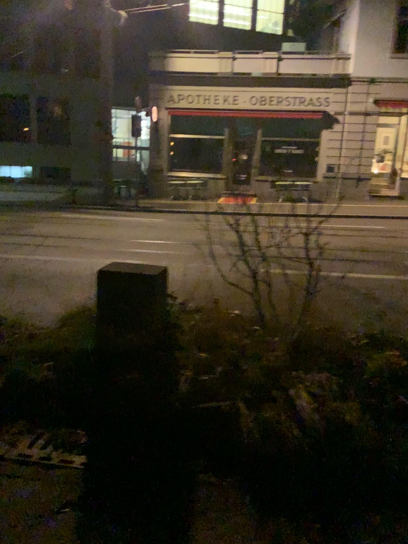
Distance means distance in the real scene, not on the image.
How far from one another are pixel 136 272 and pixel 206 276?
0.46 m

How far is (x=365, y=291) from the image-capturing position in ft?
9.81

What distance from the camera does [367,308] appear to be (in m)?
2.97

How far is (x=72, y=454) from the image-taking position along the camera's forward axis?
2270 mm

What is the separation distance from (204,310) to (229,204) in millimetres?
862

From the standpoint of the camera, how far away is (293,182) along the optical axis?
9.84ft

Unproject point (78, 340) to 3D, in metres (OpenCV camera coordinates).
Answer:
(-0.83, 0.49, 3.00)

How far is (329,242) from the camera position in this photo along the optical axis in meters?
3.15

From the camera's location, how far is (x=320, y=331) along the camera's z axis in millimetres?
2977

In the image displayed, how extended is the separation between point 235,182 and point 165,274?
2.56 ft

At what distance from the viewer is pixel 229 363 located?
2.78 metres

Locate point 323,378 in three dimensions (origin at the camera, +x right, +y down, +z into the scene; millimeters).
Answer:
(685, 642, 2574)

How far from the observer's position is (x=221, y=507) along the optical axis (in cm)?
198

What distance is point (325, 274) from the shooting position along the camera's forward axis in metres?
2.97

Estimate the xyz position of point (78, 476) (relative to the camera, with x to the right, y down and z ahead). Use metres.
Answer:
(-0.59, 0.99, 2.12)
